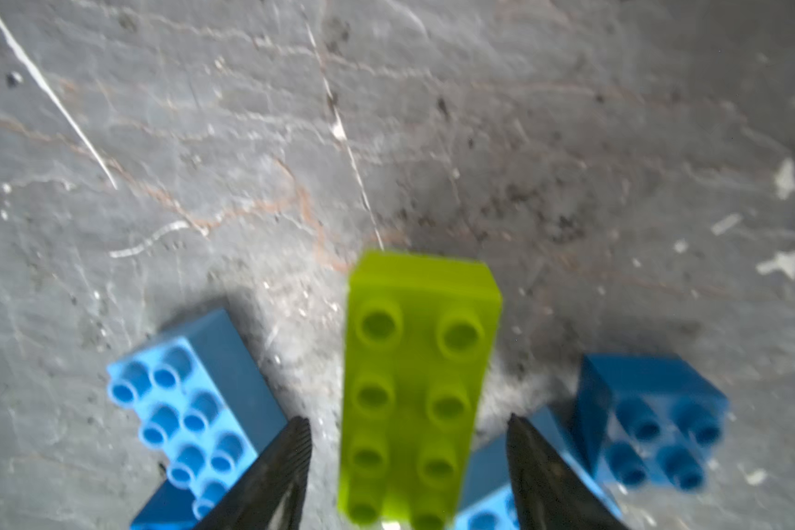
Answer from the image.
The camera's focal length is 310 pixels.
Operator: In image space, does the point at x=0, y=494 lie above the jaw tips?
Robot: no
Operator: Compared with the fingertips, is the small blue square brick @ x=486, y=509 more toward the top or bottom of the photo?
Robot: bottom
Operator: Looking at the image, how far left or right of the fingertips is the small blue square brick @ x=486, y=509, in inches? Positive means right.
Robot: +1
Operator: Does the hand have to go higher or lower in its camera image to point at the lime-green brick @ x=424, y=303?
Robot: up
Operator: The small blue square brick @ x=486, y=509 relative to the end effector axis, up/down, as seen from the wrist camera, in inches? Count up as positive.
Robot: -1
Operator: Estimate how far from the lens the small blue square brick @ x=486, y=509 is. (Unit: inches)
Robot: 4
